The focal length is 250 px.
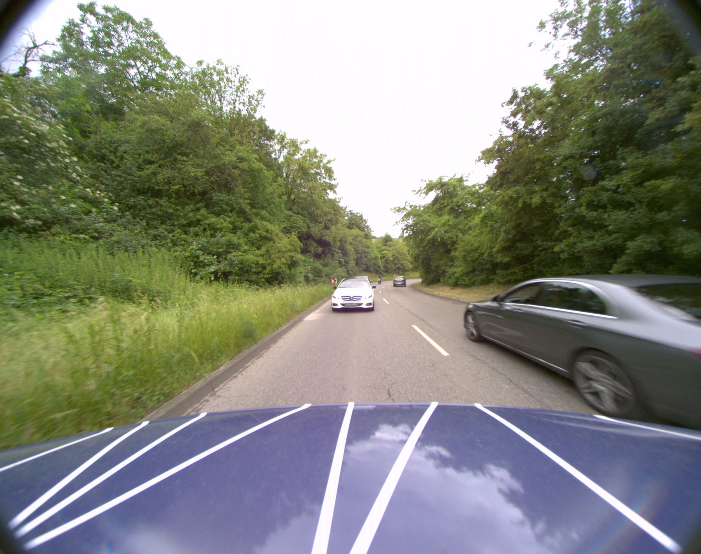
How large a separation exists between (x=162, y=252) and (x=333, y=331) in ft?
24.6

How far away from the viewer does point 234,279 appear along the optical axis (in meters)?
11.6

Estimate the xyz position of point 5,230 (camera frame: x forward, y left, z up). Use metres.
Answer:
(8.09, 11.38, 1.61)

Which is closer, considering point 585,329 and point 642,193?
point 585,329

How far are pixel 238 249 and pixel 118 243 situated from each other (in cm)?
454

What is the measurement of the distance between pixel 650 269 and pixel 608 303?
6300 millimetres

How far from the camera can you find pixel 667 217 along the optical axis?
5575mm

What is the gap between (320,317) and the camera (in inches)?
401

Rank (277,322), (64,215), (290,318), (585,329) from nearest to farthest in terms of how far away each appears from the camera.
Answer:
(585,329) → (277,322) → (290,318) → (64,215)

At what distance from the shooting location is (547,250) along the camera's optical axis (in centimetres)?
875

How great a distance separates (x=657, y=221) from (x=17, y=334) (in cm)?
1163

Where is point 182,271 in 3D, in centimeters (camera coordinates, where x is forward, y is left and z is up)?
(985, 680, 31)

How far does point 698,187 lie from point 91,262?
14632 millimetres

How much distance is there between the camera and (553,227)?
9.20 m

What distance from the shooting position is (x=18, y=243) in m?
6.87

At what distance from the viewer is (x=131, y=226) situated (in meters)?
10.3

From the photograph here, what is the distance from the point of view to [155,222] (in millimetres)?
10935

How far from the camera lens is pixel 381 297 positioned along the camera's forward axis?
18.3 meters

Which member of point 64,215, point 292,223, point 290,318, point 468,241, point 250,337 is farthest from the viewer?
point 292,223

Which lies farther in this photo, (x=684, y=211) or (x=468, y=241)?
(x=468, y=241)

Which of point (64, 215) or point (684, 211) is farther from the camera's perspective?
point (64, 215)

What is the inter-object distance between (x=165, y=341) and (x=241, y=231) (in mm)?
11152

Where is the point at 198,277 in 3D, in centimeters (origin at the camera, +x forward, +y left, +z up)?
(1037, 645, 10)
